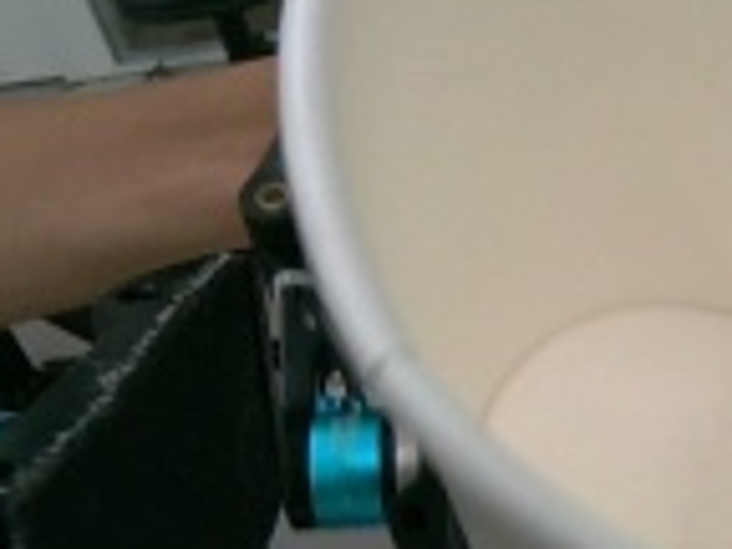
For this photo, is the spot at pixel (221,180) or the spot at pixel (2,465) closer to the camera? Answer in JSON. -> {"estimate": "spot at pixel (2,465)"}
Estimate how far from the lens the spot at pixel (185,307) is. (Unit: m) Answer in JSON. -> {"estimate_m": 0.092}
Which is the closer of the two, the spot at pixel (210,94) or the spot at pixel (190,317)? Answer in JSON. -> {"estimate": "spot at pixel (190,317)"}
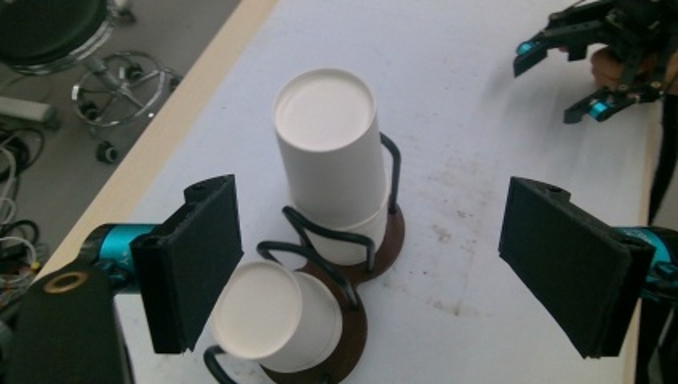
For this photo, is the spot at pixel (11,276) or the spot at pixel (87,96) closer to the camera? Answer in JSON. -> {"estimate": "spot at pixel (11,276)"}
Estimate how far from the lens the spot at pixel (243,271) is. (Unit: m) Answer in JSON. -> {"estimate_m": 0.204}
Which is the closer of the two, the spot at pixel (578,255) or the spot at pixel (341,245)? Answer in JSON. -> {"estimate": "spot at pixel (578,255)"}
